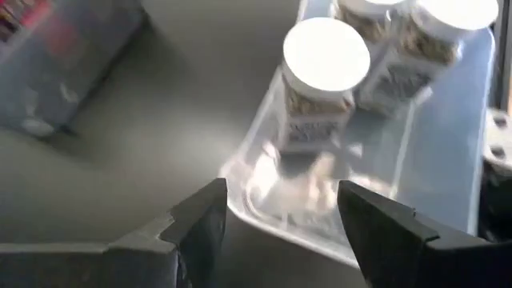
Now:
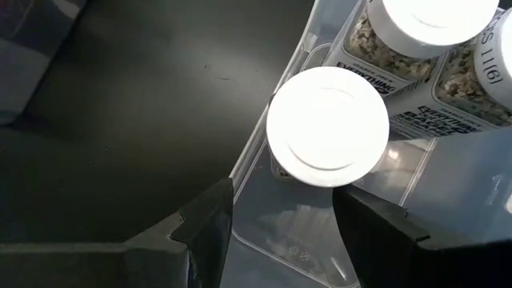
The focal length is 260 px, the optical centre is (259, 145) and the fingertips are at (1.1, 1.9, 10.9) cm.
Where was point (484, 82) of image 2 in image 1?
[420, 24]
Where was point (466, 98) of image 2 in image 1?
[416, 48]
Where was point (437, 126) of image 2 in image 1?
[404, 84]
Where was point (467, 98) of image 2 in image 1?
[417, 48]
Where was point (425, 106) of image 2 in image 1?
[392, 65]
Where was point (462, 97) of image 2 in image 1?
[414, 48]
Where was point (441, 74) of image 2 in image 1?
[396, 39]
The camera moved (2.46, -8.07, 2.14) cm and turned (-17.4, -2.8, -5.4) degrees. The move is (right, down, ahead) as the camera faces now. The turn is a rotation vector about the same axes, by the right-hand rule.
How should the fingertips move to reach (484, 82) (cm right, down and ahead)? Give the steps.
Same point in image 1: (420, 24)
Lens distortion: small
Without the rotation = (420, 24) rotated by (17.4, 2.8, 5.4) degrees = (495, -77)
Disparity in y = -77 - 82 = -159 px
Pixels from centre = -77 - 145 = -222 px
Depth = (focal length × move down - pixels from centre × move ahead) / disparity = (260 × (-8.07) - (-222) × 2.14) / (-159) = (-2098.2 - (-475.08)) / (-159) = -1623.12 / (-159) = 10.2 cm
Right of the camera = (x - centre x) × depth / focal length = (484 - 259) × 10.2 / 260 = 8.8 cm
Down from the camera = (y - centre y) × depth / focal length = (82 - 145) × 10.2 / 260 = -2.5 cm
Offset = (right, down, depth) - fingertips = (8.8, -2.5, 10.2) - (1.1, 1.9, 10.9) = (7.7, -4.4, -0.7) cm
Is that point where the fingertips would close? no
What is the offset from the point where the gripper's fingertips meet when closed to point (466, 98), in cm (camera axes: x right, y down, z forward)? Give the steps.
Same point in image 1: (416, 48)
Lens distortion: small
Without the rotation = (416, 48) rotated by (17.4, 2.8, 5.4) degrees = (479, -42)
Disparity in y = -42 - 98 = -140 px
Pixels from centre = -42 - 145 = -187 px
Depth = (focal length × move down - pixels from centre × move ahead) / disparity = (260 × (-8.07) - (-187) × 2.14) / (-140) = (-2098.2 - (-400.18)) / (-140) = -1698.02 / (-140) = 12.1 cm
Right of the camera ≈ 9.8 cm
Down from the camera ≈ -2.2 cm
Offset = (right, down, depth) - fingertips = (9.8, -2.2, 12.1) - (1.1, 1.9, 10.9) = (8.7, -4.1, 1.2) cm
Is that point where the fingertips would close? no
